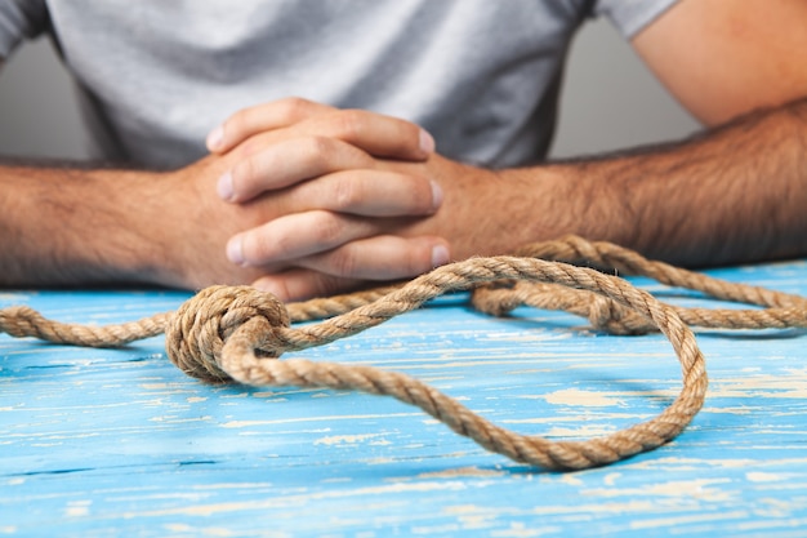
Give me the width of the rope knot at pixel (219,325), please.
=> About 2.0 inches, judging by the image.
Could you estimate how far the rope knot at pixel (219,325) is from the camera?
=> Approximately 21.3 inches.
